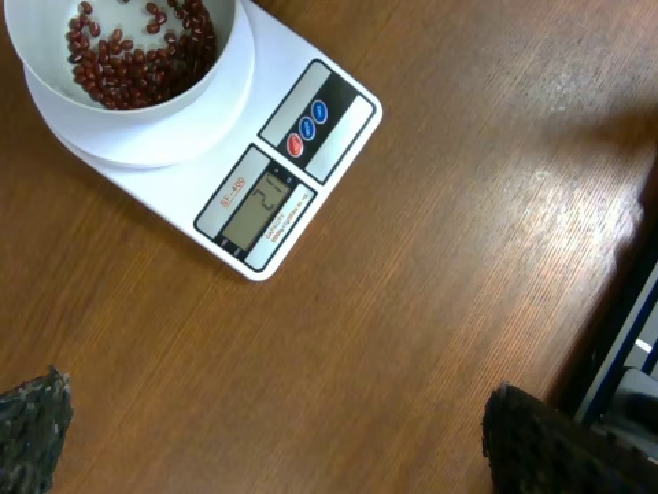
**Say whether the bowl at (x=51, y=66) is less than 50 centimetres from the pincer tips. (yes/no)**
Yes

**If the end effector wanted to touch the scale at (x=261, y=144), how should it shift along each of its own axes (cm)?**
left 1.5, up 0.3, forward 22.5

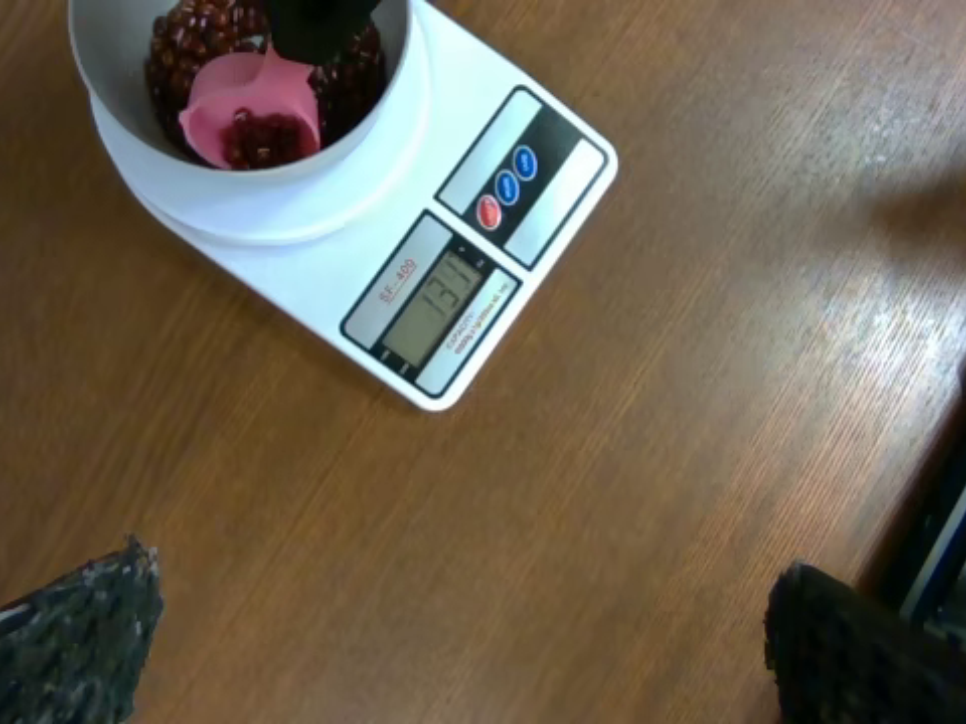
**Say whether the red button at (x=488, y=208) is less than 31 centimetres from the pincer tips. (yes/no)**
Yes

**If the end effector wanted to touch the pink scoop at (x=252, y=81), how should it shift along each of its own axes (cm)?**
left 7.7, up 6.1, forward 17.5

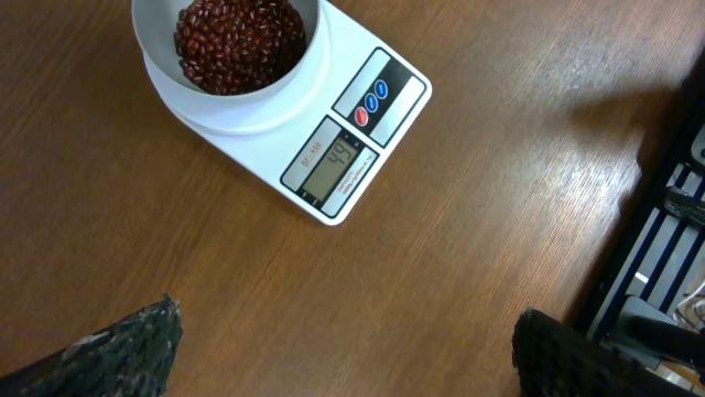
**Say whether the scale at (x=314, y=138) is less than 17 centimetres from the pincer tips. (yes/no)**
No

**If the end effector wanted to touch the blue button at (x=380, y=86), how should it shift along each of its own axes (cm)?**
right 2.3, up 2.4, forward 24.4

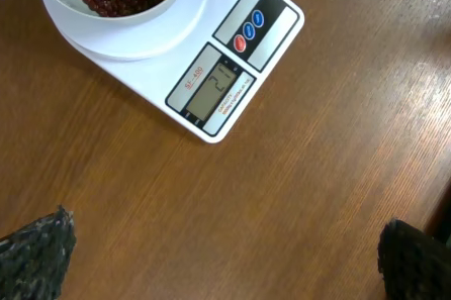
**Say whether the scale at (x=194, y=59) is less than 40 centimetres from the pincer tips. (yes/no)**
Yes

